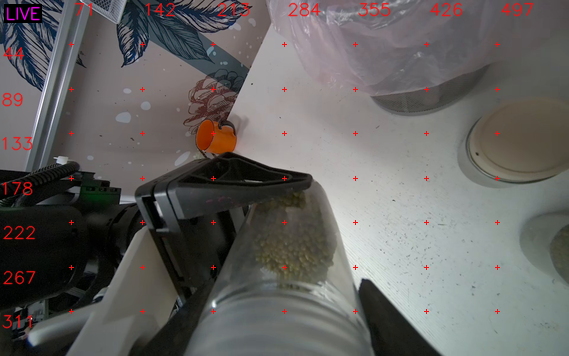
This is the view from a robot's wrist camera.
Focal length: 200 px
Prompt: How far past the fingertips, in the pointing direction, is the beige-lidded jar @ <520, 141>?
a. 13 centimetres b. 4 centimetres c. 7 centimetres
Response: a. 13 centimetres

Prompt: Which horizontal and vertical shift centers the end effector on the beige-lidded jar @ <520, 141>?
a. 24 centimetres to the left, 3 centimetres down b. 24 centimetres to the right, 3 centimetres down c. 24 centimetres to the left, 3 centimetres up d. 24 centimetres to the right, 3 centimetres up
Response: d. 24 centimetres to the right, 3 centimetres up

